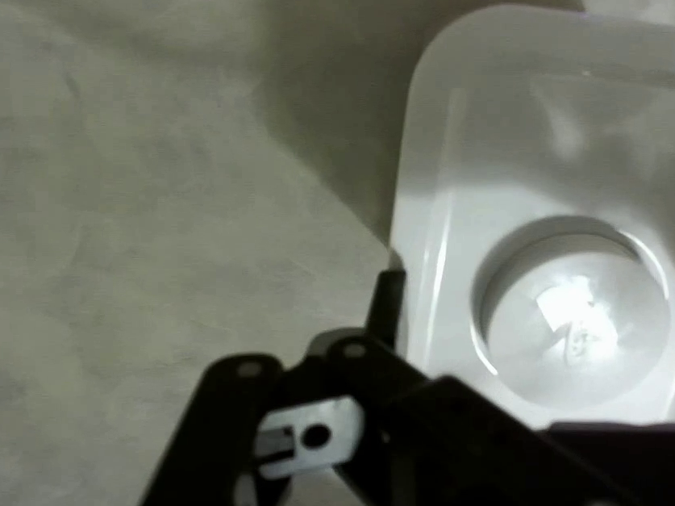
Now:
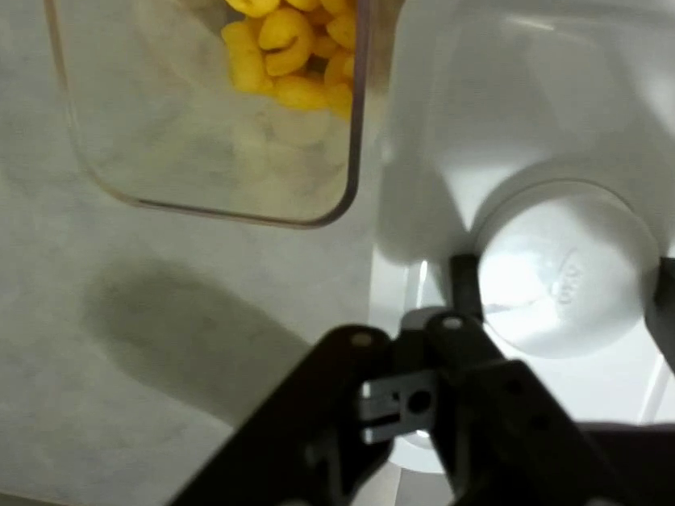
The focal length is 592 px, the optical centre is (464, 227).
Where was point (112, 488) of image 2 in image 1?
out of view
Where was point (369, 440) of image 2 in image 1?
on the gripper
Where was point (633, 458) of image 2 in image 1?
on the gripper
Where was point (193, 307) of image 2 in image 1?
hidden
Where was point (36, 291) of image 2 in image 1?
[93, 485]
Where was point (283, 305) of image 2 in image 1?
hidden
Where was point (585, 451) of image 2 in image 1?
on the gripper
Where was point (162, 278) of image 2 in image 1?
hidden
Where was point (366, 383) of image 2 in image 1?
on the gripper
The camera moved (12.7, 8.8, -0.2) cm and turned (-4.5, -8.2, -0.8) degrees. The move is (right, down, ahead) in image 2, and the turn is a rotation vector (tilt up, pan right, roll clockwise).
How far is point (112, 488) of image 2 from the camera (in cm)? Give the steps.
Same point in image 1: out of view, so can't triangulate
Estimated depth ~ 52.8 cm
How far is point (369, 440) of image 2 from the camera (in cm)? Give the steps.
Same point in image 1: it moves with the camera, so can't triangulate
Estimated depth ~ 11.6 cm
